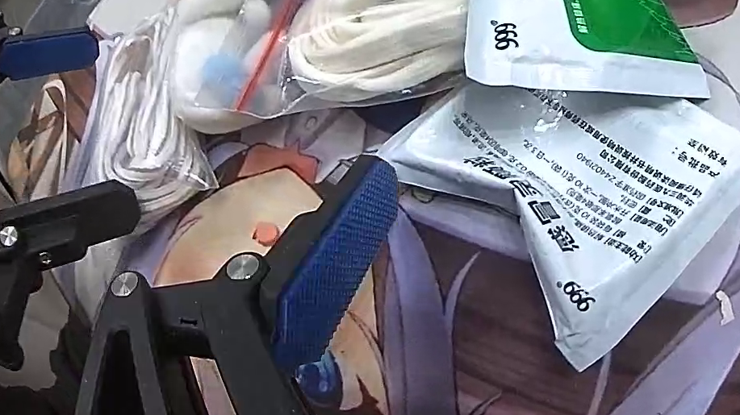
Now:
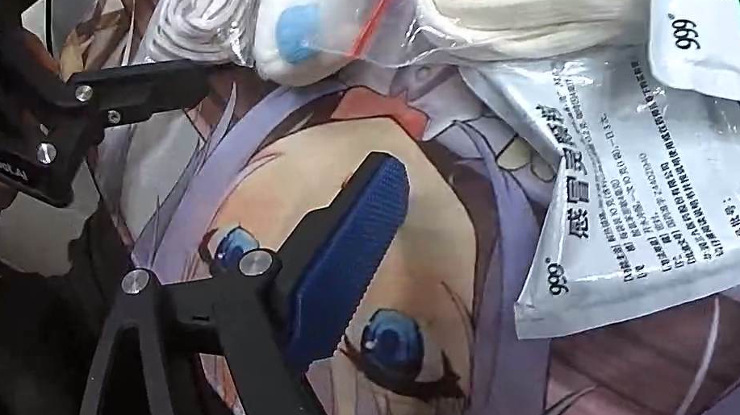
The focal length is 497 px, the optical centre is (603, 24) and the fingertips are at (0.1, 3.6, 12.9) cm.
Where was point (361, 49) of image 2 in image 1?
[244, 103]
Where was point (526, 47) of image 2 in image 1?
[388, 82]
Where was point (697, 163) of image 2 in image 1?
[573, 162]
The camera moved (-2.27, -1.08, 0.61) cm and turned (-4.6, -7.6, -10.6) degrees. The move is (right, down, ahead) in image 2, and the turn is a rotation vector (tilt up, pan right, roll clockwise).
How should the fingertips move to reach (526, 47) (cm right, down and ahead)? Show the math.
In image 1: (388, 82)
Lens distortion: too large to triangulate
Depth: about 12.3 cm
Right of the camera = (x - centre x) * depth / focal length = (526 - 603) * 12.3 / 497 = -1.9 cm
Down from the camera = (y - centre y) * depth / focal length = (47 - 24) * 12.3 / 497 = 0.6 cm
From the fingertips = (right, down, depth) - fingertips = (-1.9, 0.6, 12.3) - (0.1, 3.6, 12.9) = (-2.0, -3.0, -0.6) cm
Between the fingers? no
